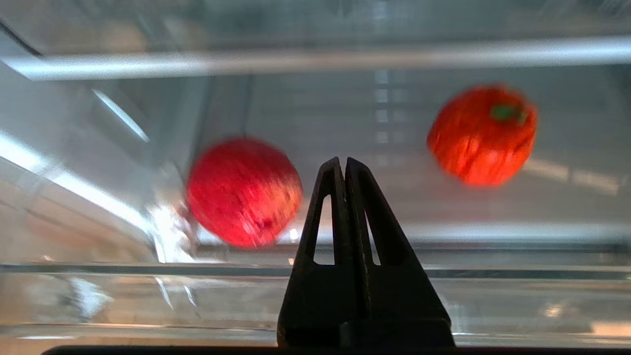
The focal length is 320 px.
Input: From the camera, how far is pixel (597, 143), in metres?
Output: It's 0.275 m away.
